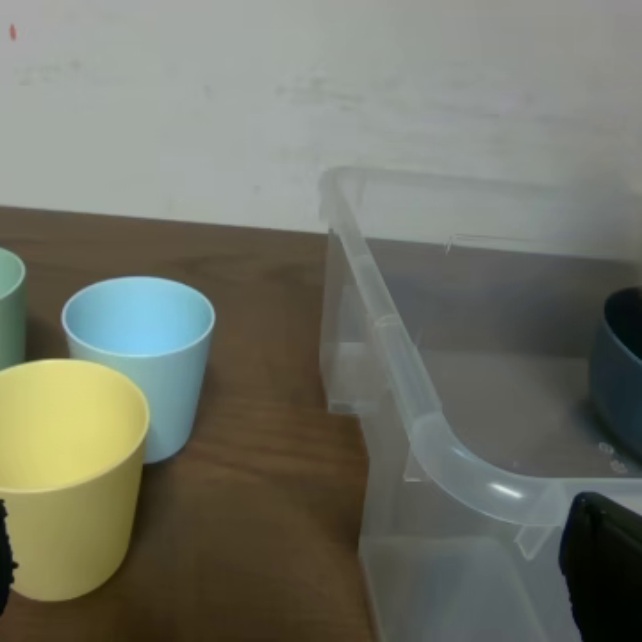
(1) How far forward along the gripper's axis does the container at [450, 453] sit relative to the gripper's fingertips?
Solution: About 6.0 cm.
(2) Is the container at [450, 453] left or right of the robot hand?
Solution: Right.
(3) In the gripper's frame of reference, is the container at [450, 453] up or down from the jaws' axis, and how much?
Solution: 3.3 cm down.
